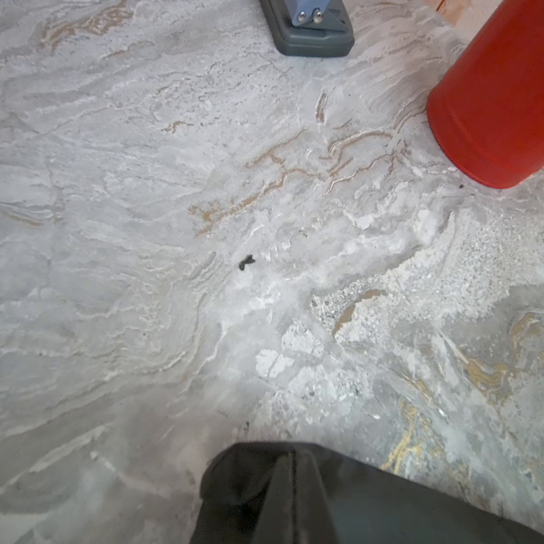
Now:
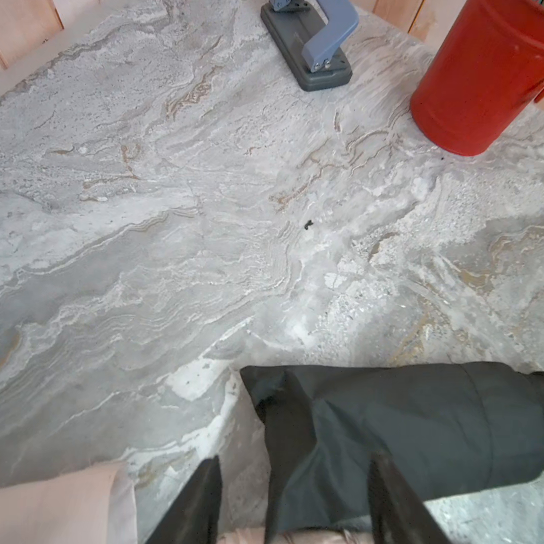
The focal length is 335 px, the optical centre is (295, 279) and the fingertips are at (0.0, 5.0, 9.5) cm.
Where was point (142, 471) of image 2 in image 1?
out of view
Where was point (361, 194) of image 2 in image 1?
[340, 222]
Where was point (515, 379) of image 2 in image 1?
out of view
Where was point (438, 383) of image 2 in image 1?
out of view
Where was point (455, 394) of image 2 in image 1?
out of view
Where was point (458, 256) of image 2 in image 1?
[468, 338]
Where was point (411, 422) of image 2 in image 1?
out of view
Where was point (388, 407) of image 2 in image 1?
out of view
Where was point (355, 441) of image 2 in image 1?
out of view
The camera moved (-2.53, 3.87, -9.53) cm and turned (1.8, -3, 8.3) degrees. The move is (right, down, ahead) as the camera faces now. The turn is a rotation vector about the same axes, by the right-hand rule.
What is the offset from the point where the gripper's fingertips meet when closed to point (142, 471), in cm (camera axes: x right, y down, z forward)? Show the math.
Match in image 1: out of view, so can't triangulate
Depth by eye ≈ 17.3 cm
Right of the camera ≈ -7.9 cm
Down from the camera ≈ 9.3 cm
Offset = (right, down, depth) - fingertips = (-7.9, 9.3, 17.3) - (0.0, 5.0, 9.5) = (-7.9, 4.3, 7.8) cm
Would closing now pinch that exact spot? no
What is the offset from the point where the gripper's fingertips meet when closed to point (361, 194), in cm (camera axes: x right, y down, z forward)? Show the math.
Match in image 1: (340, 222)
Lens distortion: small, but non-square pixels can throw off triangulation
Depth by eye ≈ 27.7 cm
Right of the camera ≈ 5.5 cm
Down from the camera ≈ -6.6 cm
Offset = (right, down, depth) - fingertips = (5.5, -6.6, 27.7) - (0.0, 5.0, 9.5) = (5.5, -11.6, 18.2) cm
Would closing now pinch that exact spot? no
